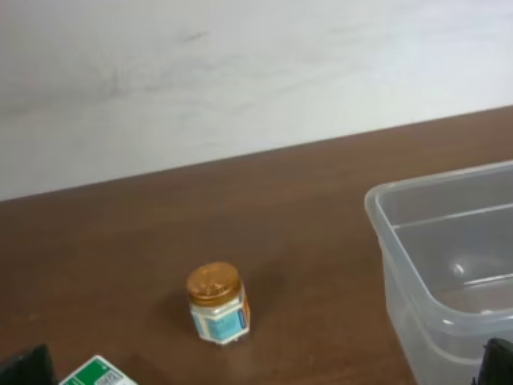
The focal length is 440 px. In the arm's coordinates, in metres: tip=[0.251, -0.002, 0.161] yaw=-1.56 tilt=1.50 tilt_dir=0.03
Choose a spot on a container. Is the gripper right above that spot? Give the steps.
Container: pixel (213, 284)
Where the gripper would land: below the image
Offset right in the image ≈ -0.062 m
Offset up in the image ≈ 0.179 m
Image right, in the arm's axes = (cos(yaw), sin(yaw)) = (cos(-1.56), sin(-1.56)) = (0.011, -1.000)
Image up, in the arm's axes = (-sin(yaw), cos(yaw)) = (1.000, 0.011)
Move = offset right × image right + offset up × image up = -0.062 × (0.011, -1.000) + 0.179 × (1.000, 0.011) = (0.178, 0.064) m
Target = tip + move = (0.251, -0.002) + (0.178, 0.064) = (0.429, 0.062) m
Length of the move = √(0.178² + 0.064²) = 0.189 m
Lined up (within 0.02 m)? 0.189 ≥ 0.02, so no
